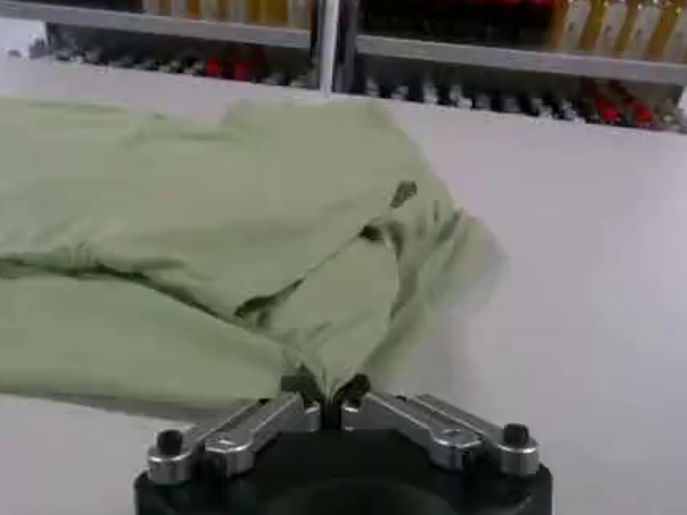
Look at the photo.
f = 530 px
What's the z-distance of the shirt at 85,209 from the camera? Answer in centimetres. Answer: 34.9
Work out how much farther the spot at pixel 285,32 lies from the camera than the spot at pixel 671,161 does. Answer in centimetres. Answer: 71.0
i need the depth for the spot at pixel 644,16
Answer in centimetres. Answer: 118.9
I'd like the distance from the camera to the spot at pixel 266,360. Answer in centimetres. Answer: 23.5
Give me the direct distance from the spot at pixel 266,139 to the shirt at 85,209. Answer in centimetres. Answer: 18.2
